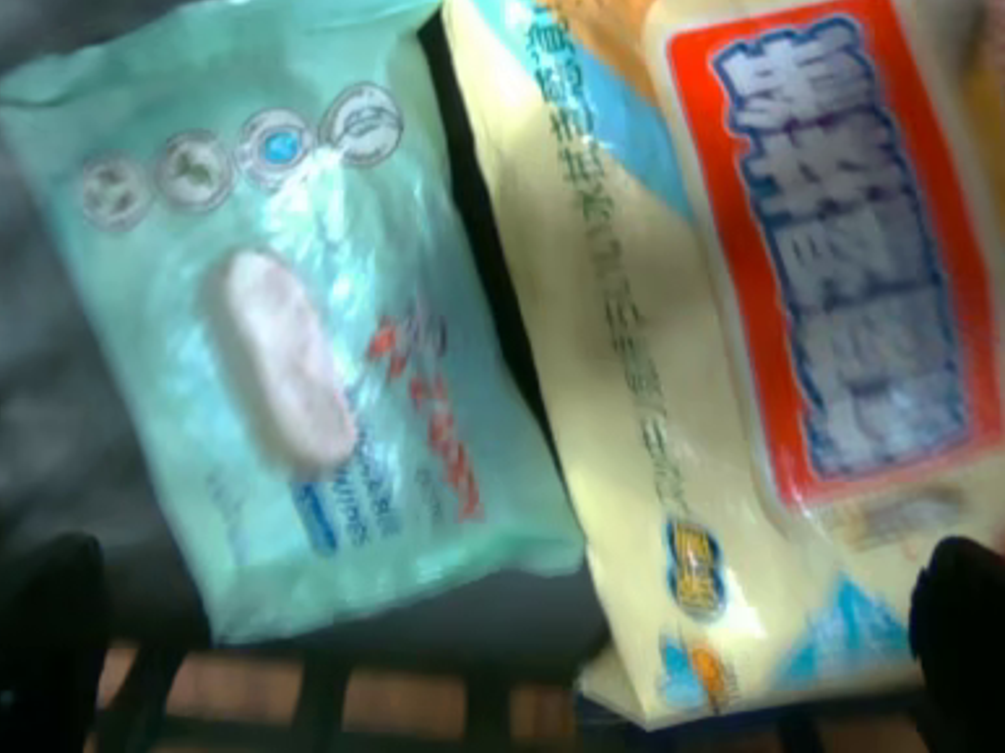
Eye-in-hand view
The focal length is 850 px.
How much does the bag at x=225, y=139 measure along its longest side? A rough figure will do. Approximately 12 cm.
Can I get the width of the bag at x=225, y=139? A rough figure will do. Approximately 7 cm.
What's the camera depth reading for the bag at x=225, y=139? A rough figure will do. Approximately 14 cm.
